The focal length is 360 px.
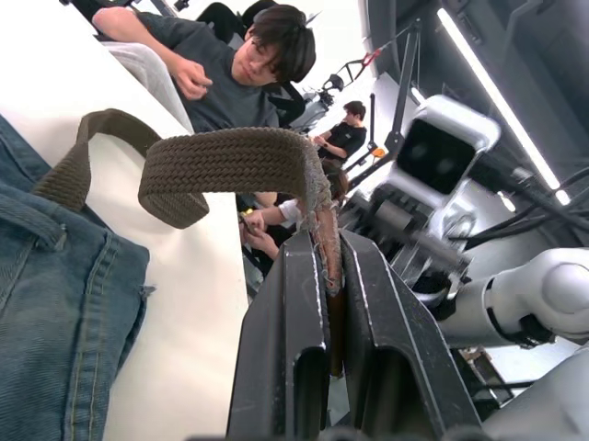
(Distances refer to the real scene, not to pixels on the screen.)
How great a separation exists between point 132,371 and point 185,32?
1.051 meters

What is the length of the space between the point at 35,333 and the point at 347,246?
146 millimetres

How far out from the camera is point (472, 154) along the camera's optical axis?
0.656 ft

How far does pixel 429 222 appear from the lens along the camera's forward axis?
217mm

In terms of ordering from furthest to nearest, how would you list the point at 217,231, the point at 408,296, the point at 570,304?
the point at 217,231 > the point at 570,304 > the point at 408,296

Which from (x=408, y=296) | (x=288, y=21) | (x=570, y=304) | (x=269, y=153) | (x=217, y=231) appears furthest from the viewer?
(x=288, y=21)

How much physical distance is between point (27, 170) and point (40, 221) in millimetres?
61

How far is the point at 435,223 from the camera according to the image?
221 millimetres

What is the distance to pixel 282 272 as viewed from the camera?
71mm

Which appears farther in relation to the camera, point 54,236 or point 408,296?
point 54,236

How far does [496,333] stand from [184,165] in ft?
0.949

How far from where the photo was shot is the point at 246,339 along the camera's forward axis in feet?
0.204

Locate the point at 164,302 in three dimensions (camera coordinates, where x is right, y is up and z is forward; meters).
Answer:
(-0.096, -0.061, 0.267)

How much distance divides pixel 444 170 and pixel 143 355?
21.0cm

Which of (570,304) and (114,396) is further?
(570,304)

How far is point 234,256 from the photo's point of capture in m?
0.427

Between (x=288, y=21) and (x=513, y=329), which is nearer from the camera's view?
(x=513, y=329)

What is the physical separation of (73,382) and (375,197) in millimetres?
182

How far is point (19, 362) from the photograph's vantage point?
0.138 meters

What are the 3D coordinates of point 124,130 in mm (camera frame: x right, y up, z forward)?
(-176, 92, 376)

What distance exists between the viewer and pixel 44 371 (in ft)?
0.478

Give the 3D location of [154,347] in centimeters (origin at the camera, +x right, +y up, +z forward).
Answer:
(-8.9, -8.1, 22.9)

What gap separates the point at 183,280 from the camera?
0.306 meters
